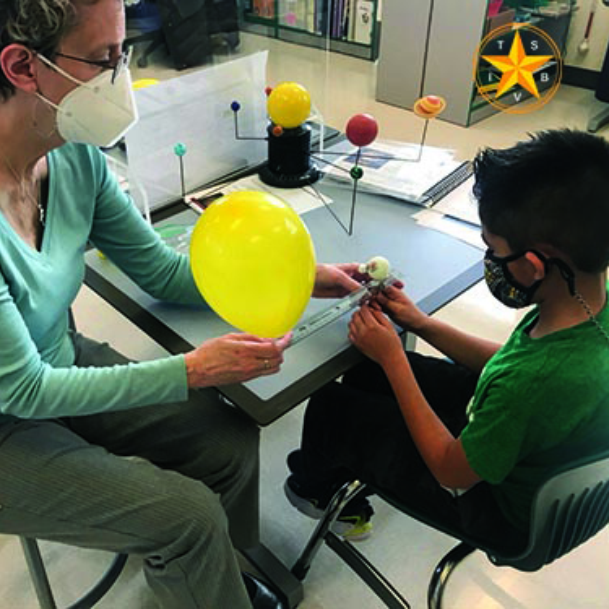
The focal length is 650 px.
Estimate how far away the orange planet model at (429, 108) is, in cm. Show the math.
Opposite edges: (413, 106), (445, 106)
Actual size ~ 7.6 cm
Apparent size = 445 - 413 = 32 px
Distance from the camera = focal length * actual size / apparent size = 650 * 7.6 / 32 = 154.4 cm
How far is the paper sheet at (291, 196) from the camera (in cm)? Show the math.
Opposite edges: (184, 199), (332, 200)
Actual size ~ 35.0 cm
Apparent size = sqrt((332 - 184)**2 + (200 - 199)**2) = 148 px
Distance from the camera = focal length * actual size / apparent size = 650 * 35.0 / 148 = 153.7 cm
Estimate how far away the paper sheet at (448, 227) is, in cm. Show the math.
Opposite edges: (412, 215), (484, 243)
Actual size ~ 16.5 cm
Apparent size = sqrt((484 - 412)**2 + (243 - 215)**2) = 77 px
Distance from the camera = focal length * actual size / apparent size = 650 * 16.5 / 77 = 139.3 cm
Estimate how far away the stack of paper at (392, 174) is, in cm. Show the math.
Opposite edges: (313, 153), (466, 180)
Actual size ~ 38.0 cm
Apparent size = sqrt((466 - 313)**2 + (180 - 153)**2) = 155 px
Distance from the camera = focal length * actual size / apparent size = 650 * 38.0 / 155 = 159.4 cm
